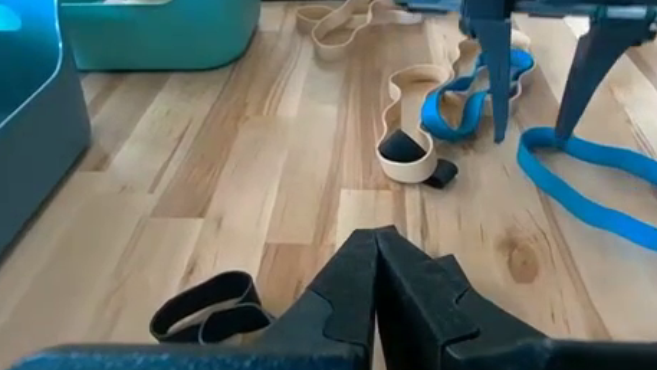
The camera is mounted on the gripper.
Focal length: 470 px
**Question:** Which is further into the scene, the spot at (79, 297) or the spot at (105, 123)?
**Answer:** I'd go with the spot at (105, 123).

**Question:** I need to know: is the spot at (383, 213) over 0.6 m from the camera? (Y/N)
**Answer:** N

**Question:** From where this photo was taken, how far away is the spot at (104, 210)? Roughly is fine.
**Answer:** The camera is 0.32 m from the spot at (104, 210).

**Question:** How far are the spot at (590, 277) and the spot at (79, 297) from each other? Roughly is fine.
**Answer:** approx 0.29 m

